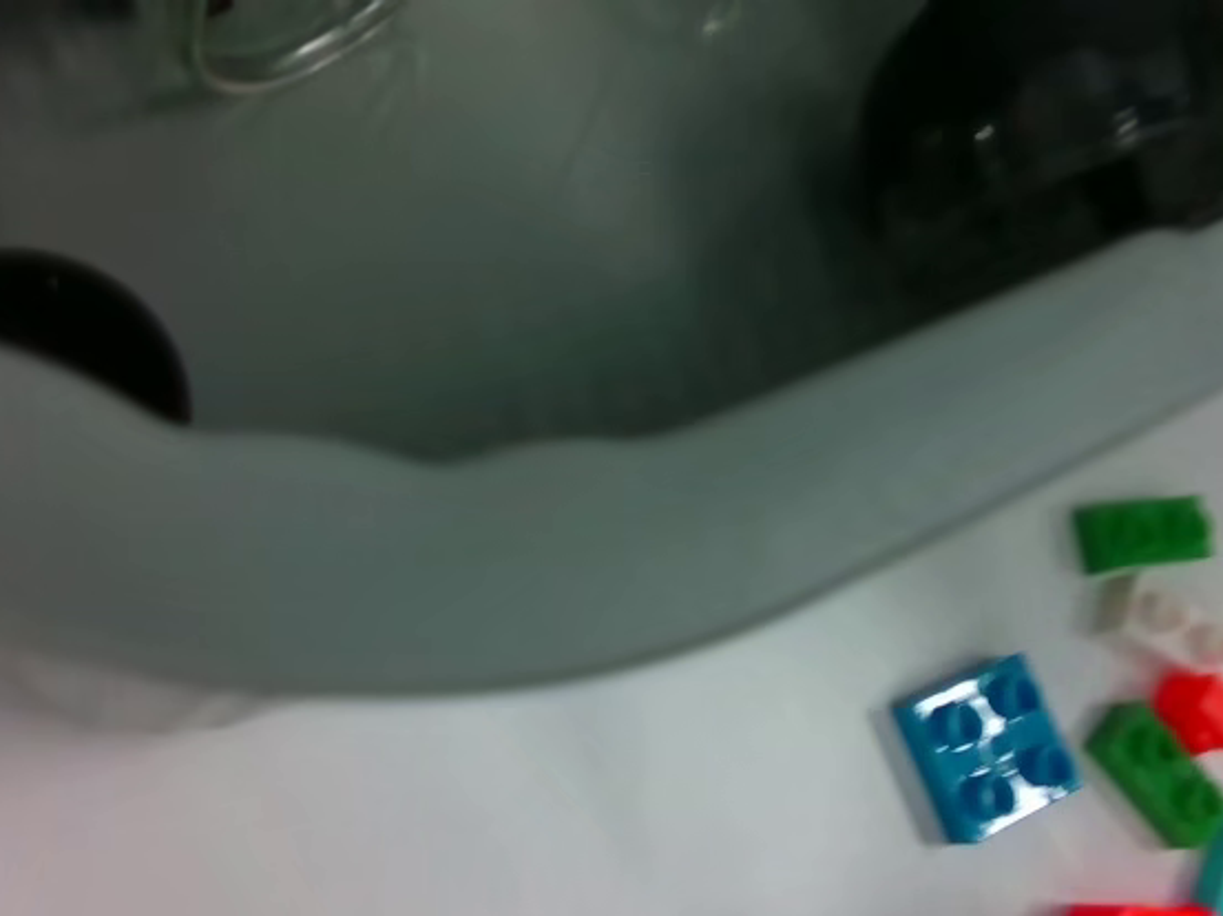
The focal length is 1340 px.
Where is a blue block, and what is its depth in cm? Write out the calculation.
Position in the image: (983, 751)
Endpoints: (951, 678), (1021, 819)
Apparent span = sqrt((1021 - 951)^2 + (819 - 678)^2) = 157 px
Actual span: about 3.1 cm
Depth = focal length * actual span / apparent span = 1340 * 3.1 / 157 = 26.5 cm
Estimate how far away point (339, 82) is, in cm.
26.6
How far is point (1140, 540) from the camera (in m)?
0.308
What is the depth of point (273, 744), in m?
0.235
